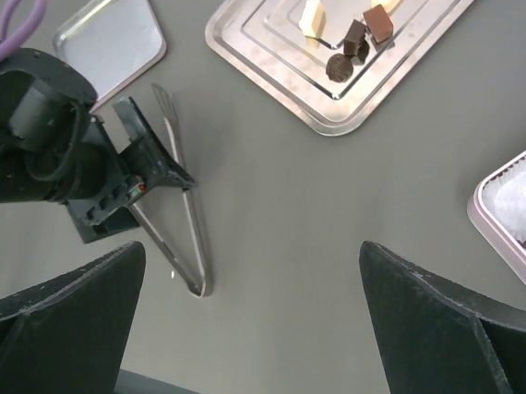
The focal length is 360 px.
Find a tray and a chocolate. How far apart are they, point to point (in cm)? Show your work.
Tray: at (253, 31), depth ~ 45.9 cm
Chocolate: at (380, 25), depth ~ 37.7 cm
Difference in the image plane ~ 13.9 cm
Depth difference = 45.9 - 37.7 = 8.2 cm
Distance = sqrt(difference in the image plane**2 + depth difference**2) = sqrt(13.9**2 + 8.2**2) = 16.1 cm
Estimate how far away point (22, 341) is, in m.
0.071
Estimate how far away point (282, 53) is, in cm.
43.5
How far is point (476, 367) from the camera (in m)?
0.071
